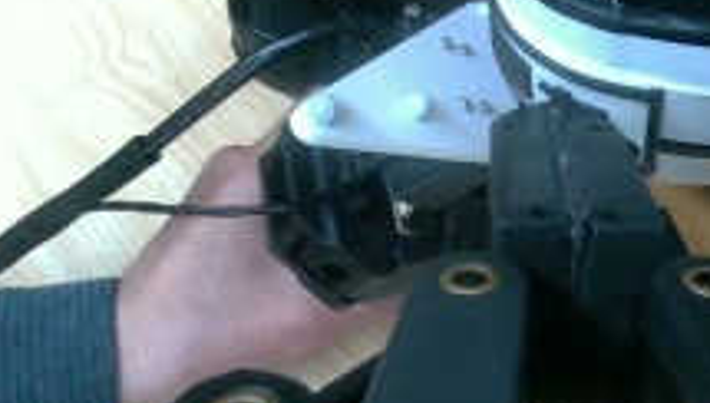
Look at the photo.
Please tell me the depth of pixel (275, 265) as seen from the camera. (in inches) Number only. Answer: 10.2
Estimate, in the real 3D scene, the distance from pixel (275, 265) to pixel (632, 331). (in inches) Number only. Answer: 7.4
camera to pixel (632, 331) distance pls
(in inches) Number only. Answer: 3.2
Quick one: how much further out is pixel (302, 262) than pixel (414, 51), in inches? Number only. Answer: 1.6
